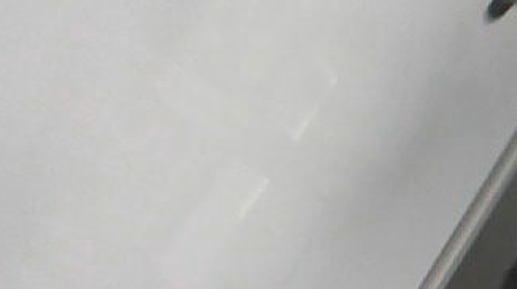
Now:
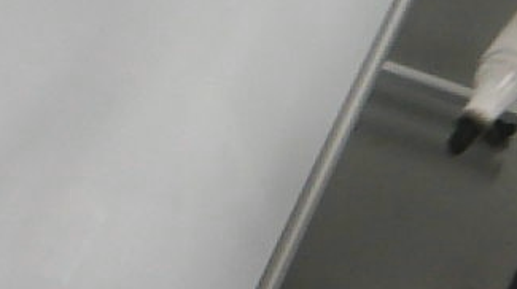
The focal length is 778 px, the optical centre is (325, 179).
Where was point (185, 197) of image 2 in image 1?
[422, 79]
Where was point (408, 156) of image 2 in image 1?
out of view
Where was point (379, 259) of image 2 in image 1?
out of view
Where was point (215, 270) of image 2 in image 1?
[444, 156]
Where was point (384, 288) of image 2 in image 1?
out of view
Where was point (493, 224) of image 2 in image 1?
out of view
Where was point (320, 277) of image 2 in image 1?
out of view
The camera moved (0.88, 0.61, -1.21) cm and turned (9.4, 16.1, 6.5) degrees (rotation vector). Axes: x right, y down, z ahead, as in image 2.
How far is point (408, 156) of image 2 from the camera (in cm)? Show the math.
In image 1: out of view, so can't triangulate
Depth by eye ~ 126.8 cm
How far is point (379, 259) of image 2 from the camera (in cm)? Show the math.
In image 1: out of view, so can't triangulate
Depth by eye ~ 119.0 cm
